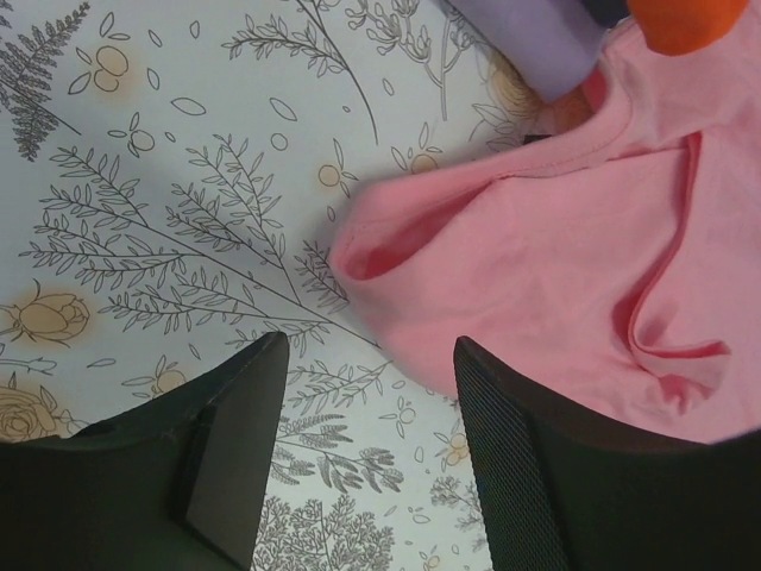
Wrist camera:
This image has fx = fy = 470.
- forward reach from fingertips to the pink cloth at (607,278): 7 centimetres.
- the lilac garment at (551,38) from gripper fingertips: 14 centimetres.
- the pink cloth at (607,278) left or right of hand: Right.
